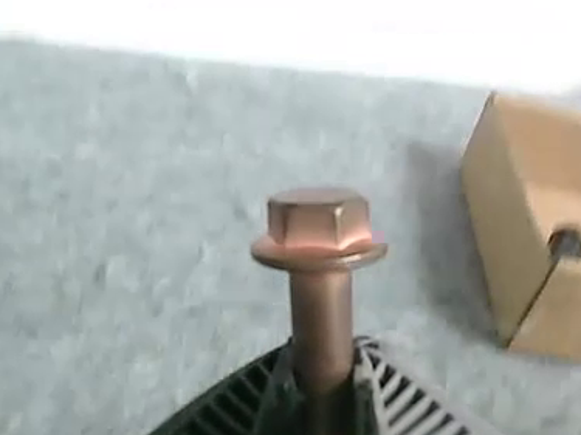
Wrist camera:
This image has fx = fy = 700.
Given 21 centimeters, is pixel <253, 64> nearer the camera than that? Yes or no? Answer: no
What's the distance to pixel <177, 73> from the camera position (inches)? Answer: 17.2 inches.
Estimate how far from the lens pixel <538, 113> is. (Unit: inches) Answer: About 15.1 inches.
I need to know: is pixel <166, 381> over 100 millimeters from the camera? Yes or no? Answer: yes
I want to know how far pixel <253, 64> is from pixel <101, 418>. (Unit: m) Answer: Best guess: 0.294 meters.
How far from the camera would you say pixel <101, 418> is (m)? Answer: The depth is 0.230 meters.
